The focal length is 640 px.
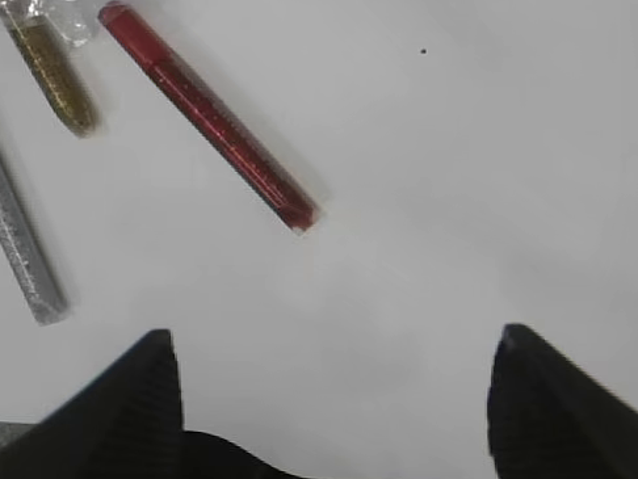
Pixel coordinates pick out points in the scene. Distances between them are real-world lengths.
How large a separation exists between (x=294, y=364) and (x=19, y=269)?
142 mm

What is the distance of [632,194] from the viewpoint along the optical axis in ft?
0.867

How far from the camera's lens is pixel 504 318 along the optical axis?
29.1 cm

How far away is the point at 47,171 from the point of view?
0.318 m

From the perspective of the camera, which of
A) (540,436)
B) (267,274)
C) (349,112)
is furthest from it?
(267,274)

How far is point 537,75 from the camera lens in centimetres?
25.8

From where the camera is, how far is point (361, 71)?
0.273 metres

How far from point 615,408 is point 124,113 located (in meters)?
0.263

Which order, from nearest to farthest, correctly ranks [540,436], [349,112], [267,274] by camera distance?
[540,436]
[349,112]
[267,274]

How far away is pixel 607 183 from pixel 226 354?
195 millimetres

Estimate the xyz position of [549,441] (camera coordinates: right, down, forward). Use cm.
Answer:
(3.2, 2.8, 9.1)

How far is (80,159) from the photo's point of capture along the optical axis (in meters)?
0.313

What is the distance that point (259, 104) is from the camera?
0.286 m

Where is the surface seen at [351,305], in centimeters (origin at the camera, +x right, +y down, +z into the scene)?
(1.5, 3.1, 30.6)

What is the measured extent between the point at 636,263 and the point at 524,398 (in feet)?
0.660

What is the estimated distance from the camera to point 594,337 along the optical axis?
28.5 centimetres

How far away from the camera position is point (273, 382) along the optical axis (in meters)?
0.326

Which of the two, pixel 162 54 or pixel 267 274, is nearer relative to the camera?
pixel 162 54

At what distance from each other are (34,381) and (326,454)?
0.161 meters

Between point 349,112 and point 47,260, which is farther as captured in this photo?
point 47,260

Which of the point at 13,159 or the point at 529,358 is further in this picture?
the point at 13,159

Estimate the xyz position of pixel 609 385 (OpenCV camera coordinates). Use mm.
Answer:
(130, 65, 290)

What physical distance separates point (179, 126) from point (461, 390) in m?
0.180
